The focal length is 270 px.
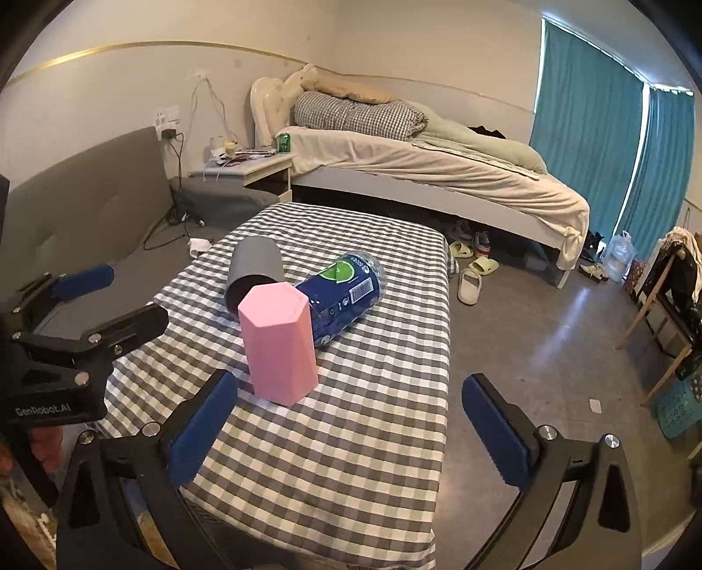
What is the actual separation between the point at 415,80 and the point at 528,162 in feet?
4.950

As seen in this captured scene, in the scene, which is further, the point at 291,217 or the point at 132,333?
the point at 291,217

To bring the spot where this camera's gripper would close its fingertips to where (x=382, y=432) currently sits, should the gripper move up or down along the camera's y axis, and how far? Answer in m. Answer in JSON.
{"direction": "down", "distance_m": 0.084}

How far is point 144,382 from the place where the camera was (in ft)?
0.705

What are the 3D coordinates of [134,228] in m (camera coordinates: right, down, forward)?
(-0.821, -0.251, 0.766)

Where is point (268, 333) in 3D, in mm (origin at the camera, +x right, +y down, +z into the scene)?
(-56, 27, 179)

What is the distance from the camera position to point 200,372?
9.49 inches

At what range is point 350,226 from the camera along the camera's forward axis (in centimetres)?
53.0

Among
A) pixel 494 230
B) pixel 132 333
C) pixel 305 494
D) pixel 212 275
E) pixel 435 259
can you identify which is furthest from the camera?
pixel 494 230

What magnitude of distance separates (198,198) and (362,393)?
101.1 centimetres

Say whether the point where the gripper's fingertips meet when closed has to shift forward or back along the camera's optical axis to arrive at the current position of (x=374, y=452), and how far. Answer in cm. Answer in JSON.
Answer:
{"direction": "forward", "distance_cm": 6.8}

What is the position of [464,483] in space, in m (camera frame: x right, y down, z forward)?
(0.324, 0.539, 0.579)

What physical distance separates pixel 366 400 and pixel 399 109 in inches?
68.30

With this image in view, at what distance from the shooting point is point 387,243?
48.5 cm

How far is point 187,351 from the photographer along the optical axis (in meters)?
0.258

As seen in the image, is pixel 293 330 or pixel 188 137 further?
pixel 188 137

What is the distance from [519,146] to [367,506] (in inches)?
85.56

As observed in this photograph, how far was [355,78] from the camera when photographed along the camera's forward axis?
222.1 centimetres

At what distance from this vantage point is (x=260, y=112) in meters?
1.309

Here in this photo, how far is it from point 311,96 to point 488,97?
1.850 meters

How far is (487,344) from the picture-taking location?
100.7 centimetres

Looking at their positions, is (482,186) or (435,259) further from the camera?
(482,186)

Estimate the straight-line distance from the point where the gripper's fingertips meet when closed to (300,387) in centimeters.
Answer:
11.1

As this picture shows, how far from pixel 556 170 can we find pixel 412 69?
6.169 ft

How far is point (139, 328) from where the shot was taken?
0.109 meters

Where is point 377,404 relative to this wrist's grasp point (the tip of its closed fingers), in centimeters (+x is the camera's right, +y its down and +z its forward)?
(2.4, 6.6, 10.7)

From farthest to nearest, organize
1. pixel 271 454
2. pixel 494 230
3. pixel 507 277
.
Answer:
1. pixel 494 230
2. pixel 507 277
3. pixel 271 454
